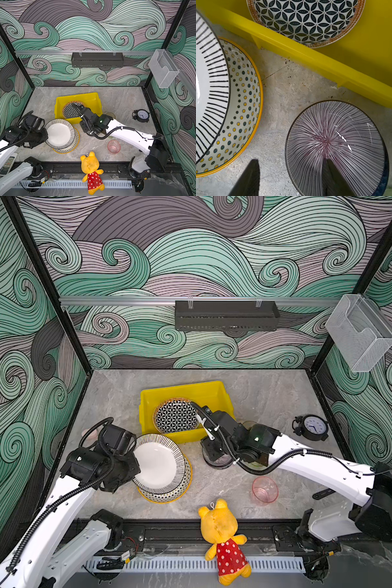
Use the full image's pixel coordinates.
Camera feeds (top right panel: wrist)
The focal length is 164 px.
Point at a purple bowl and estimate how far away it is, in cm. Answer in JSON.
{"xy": [332, 138], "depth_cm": 23.2}
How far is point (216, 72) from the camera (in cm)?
18.4
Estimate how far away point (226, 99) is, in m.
0.179
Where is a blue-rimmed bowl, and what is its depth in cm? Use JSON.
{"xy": [383, 181], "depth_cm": 18.2}
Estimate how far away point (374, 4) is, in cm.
31.1
